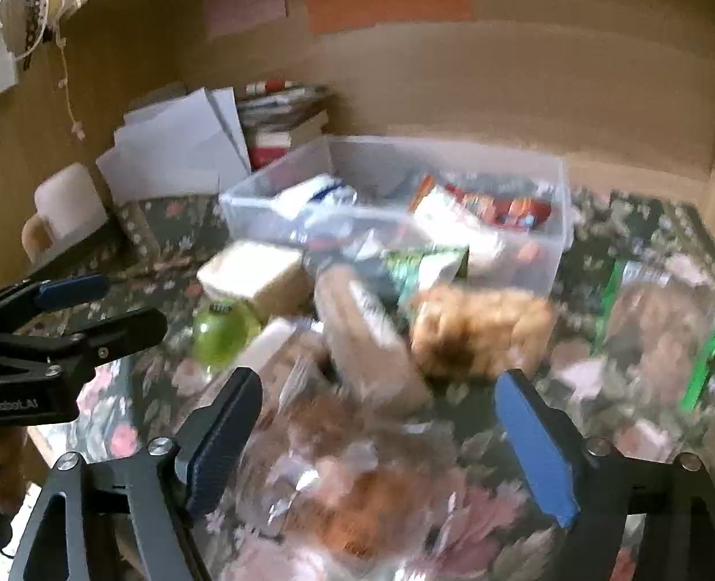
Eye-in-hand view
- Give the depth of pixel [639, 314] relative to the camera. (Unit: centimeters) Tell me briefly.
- Relative to the camera, pixel [639, 314] sits at a depth of 15.8 cm.
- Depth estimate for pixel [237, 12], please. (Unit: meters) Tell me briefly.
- Relative to the camera, pixel [237, 12] sits at a depth of 0.370 m.
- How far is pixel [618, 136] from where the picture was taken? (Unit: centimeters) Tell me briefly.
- Pixel [618, 136] is at a depth of 30.1 cm.
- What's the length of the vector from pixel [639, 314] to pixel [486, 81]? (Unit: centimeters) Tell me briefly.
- Measured point to point, pixel [639, 314] and pixel [486, 81] are 31.1 cm apart.
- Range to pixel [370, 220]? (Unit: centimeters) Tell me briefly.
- Pixel [370, 220] sits 22.0 cm from the camera.
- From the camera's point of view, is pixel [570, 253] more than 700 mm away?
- no
